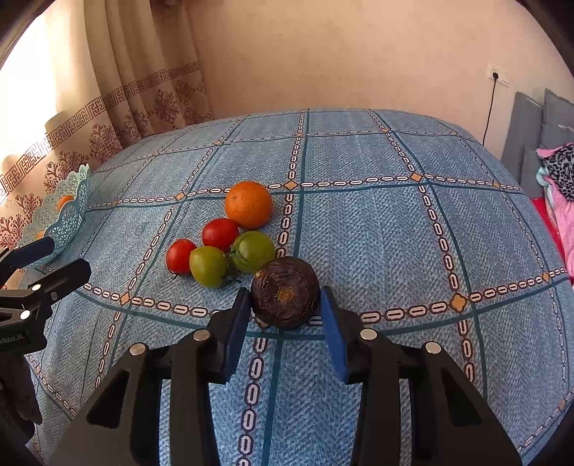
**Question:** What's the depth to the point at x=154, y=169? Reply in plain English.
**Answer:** About 283 mm.

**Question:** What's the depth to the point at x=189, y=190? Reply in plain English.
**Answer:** About 233 mm.

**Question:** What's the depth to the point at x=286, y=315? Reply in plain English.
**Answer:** About 112 mm.

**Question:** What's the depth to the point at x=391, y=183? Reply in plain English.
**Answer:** About 189 mm.

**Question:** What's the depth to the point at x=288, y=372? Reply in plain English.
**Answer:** About 106 mm.

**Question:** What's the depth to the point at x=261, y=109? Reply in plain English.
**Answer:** About 944 mm.

